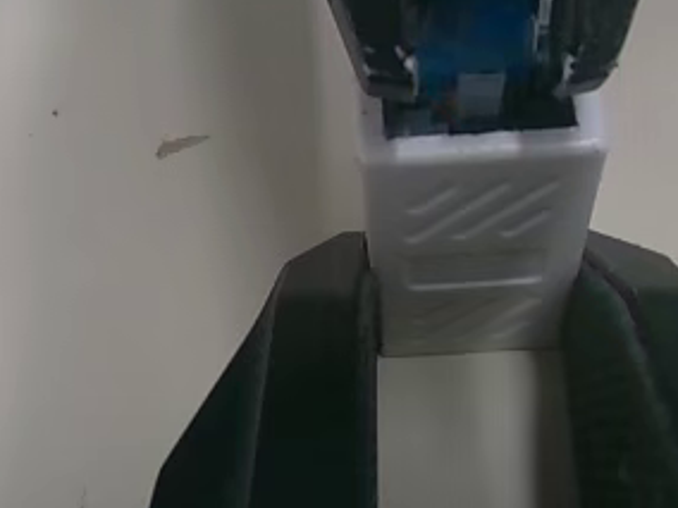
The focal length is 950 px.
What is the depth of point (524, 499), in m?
0.092
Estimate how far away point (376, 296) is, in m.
0.087
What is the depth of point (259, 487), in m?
0.063
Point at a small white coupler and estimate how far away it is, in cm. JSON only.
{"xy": [483, 230], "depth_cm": 8.0}
